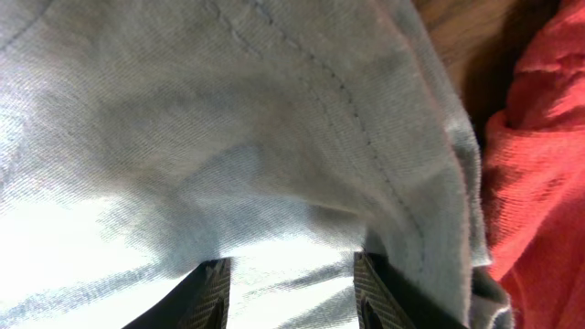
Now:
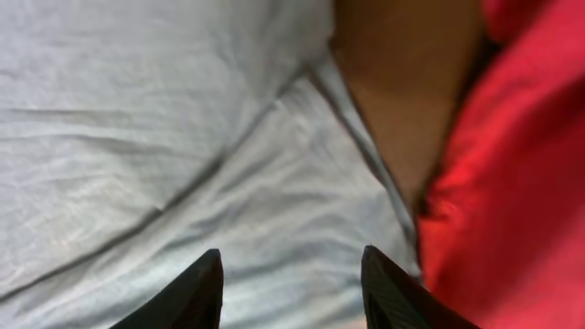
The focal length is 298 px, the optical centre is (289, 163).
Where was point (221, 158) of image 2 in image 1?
out of view
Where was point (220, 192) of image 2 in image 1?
out of view
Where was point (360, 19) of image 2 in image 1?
out of view
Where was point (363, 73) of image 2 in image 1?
out of view
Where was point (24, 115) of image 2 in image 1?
out of view
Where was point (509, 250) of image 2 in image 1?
out of view
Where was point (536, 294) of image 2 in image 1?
out of view
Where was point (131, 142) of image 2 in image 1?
out of view
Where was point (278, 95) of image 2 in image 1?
out of view
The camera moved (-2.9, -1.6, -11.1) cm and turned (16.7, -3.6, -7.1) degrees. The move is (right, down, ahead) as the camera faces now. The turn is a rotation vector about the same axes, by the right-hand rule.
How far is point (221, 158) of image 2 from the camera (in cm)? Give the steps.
In image 1: out of view, so can't triangulate
Depth by eye ≈ 18.1 cm
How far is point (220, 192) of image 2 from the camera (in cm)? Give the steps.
In image 1: out of view, so can't triangulate
Depth by eye ≈ 18.7 cm
